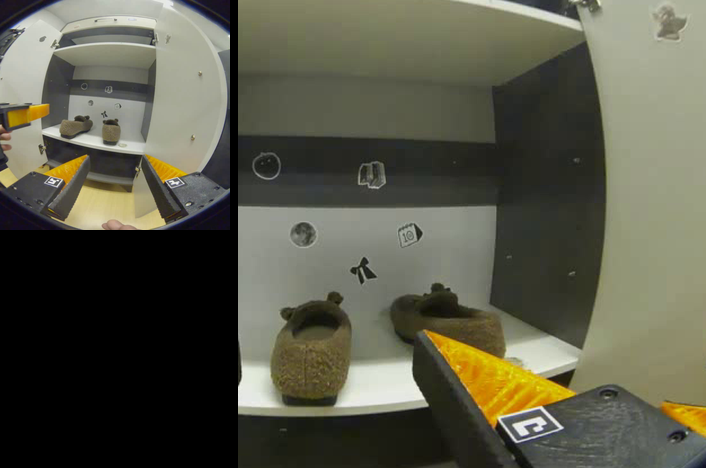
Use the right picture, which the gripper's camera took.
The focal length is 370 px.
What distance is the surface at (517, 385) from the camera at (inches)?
4.7 in
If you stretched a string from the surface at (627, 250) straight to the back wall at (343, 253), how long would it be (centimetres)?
39.9 cm
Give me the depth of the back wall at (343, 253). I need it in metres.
0.527 m
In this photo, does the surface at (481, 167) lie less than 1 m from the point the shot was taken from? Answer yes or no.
yes
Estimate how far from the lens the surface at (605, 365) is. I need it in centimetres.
38.4 cm
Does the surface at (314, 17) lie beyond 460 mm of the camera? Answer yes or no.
no
